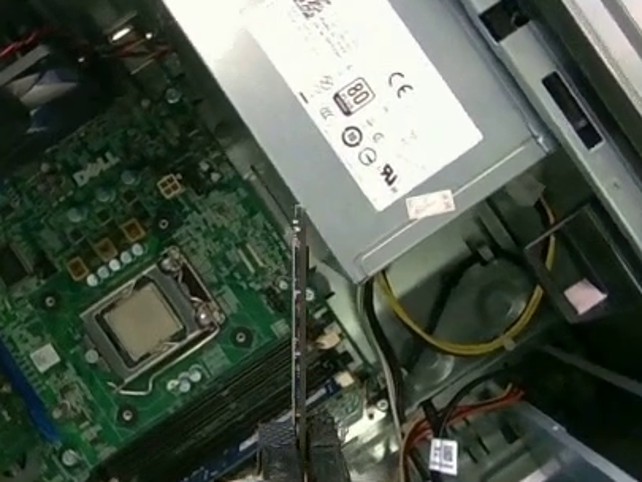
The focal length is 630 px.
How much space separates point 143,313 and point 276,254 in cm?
7.8

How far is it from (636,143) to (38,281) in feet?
0.938

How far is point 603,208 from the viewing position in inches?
8.37

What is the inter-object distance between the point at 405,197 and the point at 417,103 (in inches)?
1.21

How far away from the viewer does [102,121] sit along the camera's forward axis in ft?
1.085

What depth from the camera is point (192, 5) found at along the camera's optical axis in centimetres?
19.8

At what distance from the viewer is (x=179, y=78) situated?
1.101 ft

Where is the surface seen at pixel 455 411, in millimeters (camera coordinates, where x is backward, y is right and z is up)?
(-322, 66, -84)

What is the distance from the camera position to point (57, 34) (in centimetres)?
21.4

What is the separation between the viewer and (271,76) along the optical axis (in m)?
0.201

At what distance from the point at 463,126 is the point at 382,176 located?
0.031 meters

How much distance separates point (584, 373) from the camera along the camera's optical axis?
12.09 inches

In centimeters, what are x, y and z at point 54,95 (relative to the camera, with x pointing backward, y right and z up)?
(-24.2, -10.7, 5.8)

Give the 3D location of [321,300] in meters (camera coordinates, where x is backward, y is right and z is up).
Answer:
(-0.349, -0.001, -0.032)

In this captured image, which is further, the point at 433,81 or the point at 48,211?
the point at 48,211

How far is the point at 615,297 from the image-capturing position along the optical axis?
0.709ft

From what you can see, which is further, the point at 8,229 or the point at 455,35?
the point at 8,229

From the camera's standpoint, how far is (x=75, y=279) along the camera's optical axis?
1.069ft

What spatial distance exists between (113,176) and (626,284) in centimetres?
24.8

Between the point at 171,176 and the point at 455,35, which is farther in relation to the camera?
the point at 171,176

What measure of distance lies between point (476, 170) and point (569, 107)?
3.4 cm
